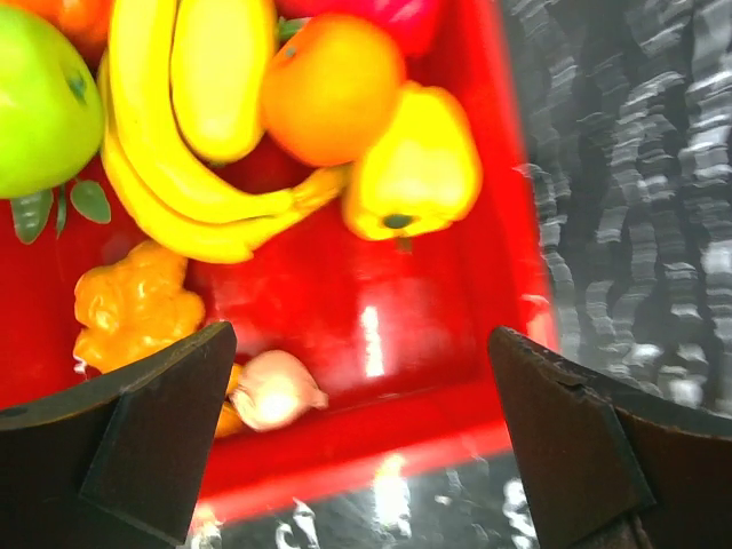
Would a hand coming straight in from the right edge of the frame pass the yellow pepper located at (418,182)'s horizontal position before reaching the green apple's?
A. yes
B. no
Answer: A
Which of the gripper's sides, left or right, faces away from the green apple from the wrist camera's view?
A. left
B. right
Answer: B
